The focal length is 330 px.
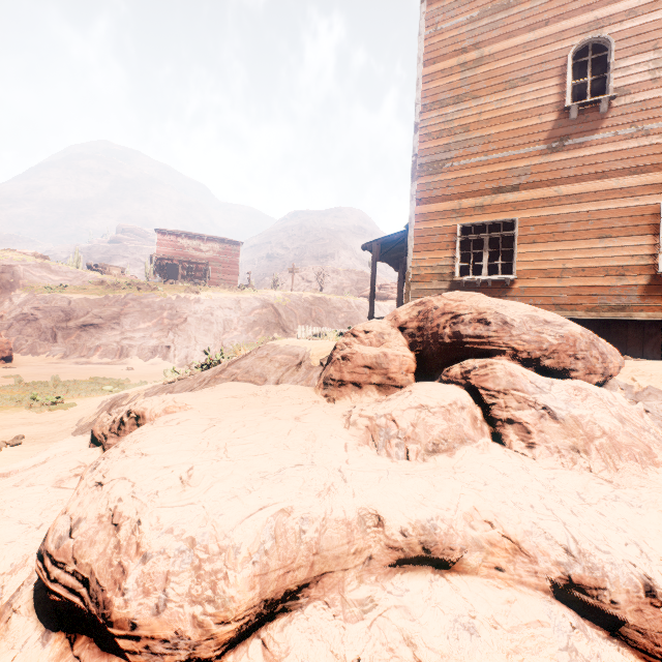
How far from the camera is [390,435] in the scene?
9.07 ft

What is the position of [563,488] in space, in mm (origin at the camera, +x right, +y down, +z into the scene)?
(1626, 1105, 2318)

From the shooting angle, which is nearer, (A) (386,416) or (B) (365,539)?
(B) (365,539)

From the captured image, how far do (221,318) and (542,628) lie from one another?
26.5m

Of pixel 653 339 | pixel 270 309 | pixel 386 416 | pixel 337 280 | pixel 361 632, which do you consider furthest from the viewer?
pixel 337 280

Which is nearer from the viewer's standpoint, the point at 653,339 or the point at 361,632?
the point at 361,632

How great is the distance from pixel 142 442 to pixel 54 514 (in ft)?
3.50

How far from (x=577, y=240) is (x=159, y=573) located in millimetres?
9427

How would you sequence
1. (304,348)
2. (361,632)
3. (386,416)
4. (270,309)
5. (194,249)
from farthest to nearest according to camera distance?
(194,249), (270,309), (304,348), (386,416), (361,632)

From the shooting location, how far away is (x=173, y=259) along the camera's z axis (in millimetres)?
38938

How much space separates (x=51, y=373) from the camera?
51.2ft

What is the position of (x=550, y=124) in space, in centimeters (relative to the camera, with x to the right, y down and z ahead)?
(528, -495, 795)

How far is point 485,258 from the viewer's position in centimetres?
852

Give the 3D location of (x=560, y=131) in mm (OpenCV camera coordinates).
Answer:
(5432, -4721, 7848)

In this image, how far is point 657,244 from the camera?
694cm

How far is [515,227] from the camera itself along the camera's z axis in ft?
26.9

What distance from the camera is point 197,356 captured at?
23328 millimetres

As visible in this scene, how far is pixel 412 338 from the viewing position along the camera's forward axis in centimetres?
480

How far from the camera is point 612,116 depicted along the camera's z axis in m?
7.38

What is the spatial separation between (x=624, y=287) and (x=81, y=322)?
28.9 meters

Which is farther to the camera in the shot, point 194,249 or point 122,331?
point 194,249

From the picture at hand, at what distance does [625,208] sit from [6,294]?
35.8 meters

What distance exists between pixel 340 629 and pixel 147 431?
1952mm
